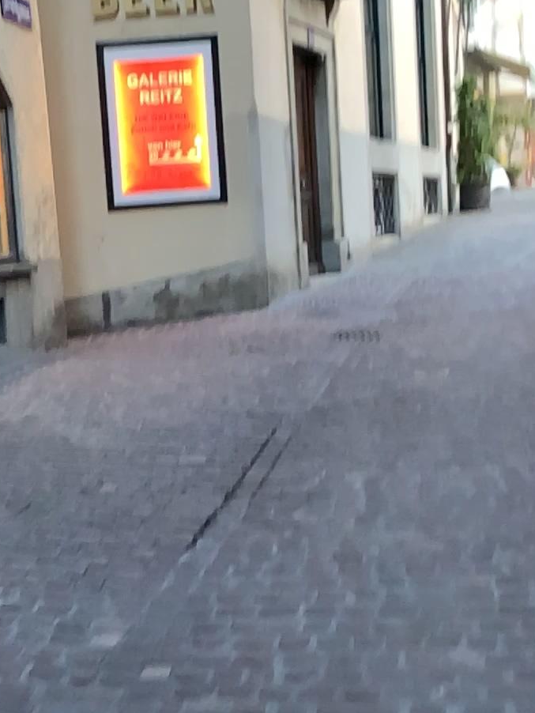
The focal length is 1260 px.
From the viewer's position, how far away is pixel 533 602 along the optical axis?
11.5 ft

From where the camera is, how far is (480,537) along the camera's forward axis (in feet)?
13.3

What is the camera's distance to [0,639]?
136 inches

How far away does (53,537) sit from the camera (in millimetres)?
4311

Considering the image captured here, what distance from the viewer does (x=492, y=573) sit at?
3.74m

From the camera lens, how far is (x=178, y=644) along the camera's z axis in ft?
11.0

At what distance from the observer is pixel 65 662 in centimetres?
329
